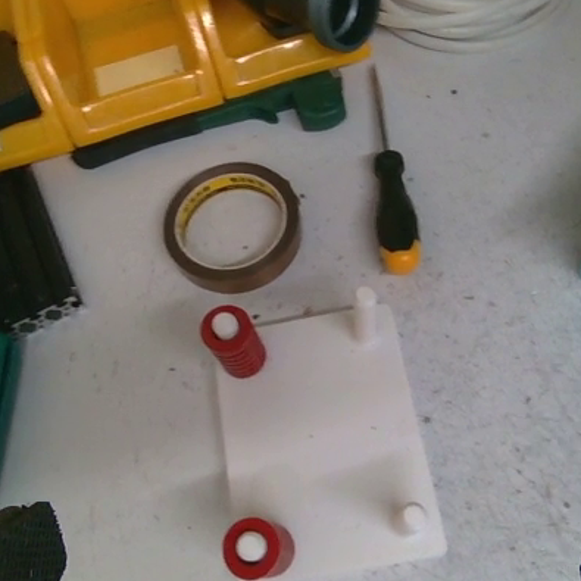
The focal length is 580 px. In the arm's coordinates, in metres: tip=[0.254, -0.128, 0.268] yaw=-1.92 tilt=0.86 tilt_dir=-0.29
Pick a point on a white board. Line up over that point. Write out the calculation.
White board: at (322, 437)
Spot straight below the gripper: (367, 578)
Offset right in the image ~ -0.024 m
Offset up in the image ~ 0.080 m
Image right, in the arm's axes = (cos(yaw), sin(yaw)) = (cos(-1.92), sin(-1.92)) = (-0.342, -0.940)
Image up, in the arm's axes = (-sin(yaw), cos(yaw)) = (0.940, -0.342)
Move = offset right * image right + offset up * image up = -0.024 * (-0.342, -0.940) + 0.080 * (0.940, -0.342) = (0.083, -0.005) m
Target = tip + move = (0.254, -0.128) + (0.083, -0.005) = (0.337, -0.133) m
Length of the move = sqrt(0.083**2 + (-0.005)**2) = 0.083 m
Already lined up (within 0.02 m)? 0.083 >= 0.02, so no
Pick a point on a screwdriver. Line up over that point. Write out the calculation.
Screwdriver: at (393, 202)
Spot straight below the gripper: (367, 578)
Offset right in the image ~ 0.027 m
Offset up in the image ~ 0.239 m
Image right, in the arm's axes = (cos(yaw), sin(yaw)) = (cos(-1.92), sin(-1.92)) = (-0.342, -0.940)
Image up, in the arm's axes = (-sin(yaw), cos(yaw)) = (0.940, -0.342)
Move = offset right * image right + offset up * image up = 0.027 * (-0.342, -0.940) + 0.239 * (0.940, -0.342) = (0.215, -0.107) m
Target = tip + move = (0.254, -0.128) + (0.215, -0.107) = (0.469, -0.235) m
Length of the move = sqrt(0.215**2 + (-0.107)**2) = 0.240 m
Already lined up (within 0.02 m)? 0.240 >= 0.02, so no
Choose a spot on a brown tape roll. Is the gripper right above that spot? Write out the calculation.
Brown tape roll: at (233, 224)
Spot straight below the gripper: (367, 578)
Offset right in the image ~ -0.091 m
Offset up in the image ~ 0.246 m
Image right, in the arm's axes = (cos(yaw), sin(yaw)) = (cos(-1.92), sin(-1.92)) = (-0.342, -0.940)
Image up, in the arm's axes = (-sin(yaw), cos(yaw)) = (0.940, -0.342)
Move = offset right * image right + offset up * image up = -0.091 * (-0.342, -0.940) + 0.246 * (0.940, -0.342) = (0.262, 0.001) m
Target = tip + move = (0.254, -0.128) + (0.262, 0.001) = (0.516, -0.127) m
Length of the move = sqrt(0.262**2 + 0.001**2) = 0.262 m
Lined up (within 0.02 m)? 0.262 >= 0.02, so no
